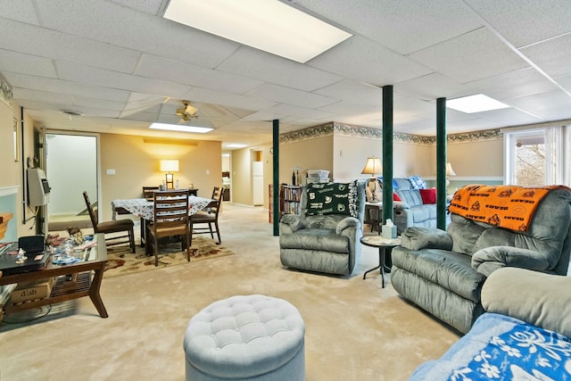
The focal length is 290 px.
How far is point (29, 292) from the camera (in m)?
2.174
